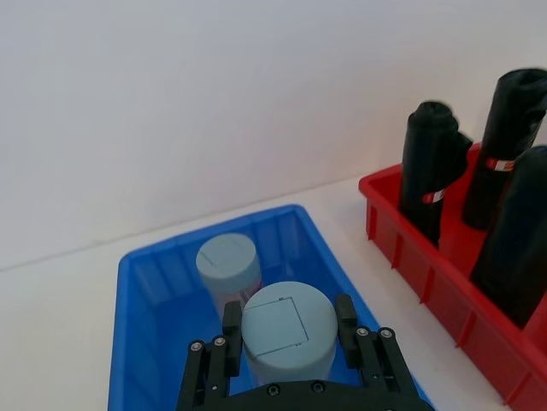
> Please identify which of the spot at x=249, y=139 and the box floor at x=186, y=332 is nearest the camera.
the box floor at x=186, y=332
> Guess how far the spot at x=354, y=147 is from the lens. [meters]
around 0.457 meters
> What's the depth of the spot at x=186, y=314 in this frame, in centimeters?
around 32.1 centimeters
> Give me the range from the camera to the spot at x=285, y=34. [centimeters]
around 35.0 centimeters
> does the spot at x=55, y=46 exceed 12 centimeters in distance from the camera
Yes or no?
yes
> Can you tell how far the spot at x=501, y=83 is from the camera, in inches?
around 11.2 inches
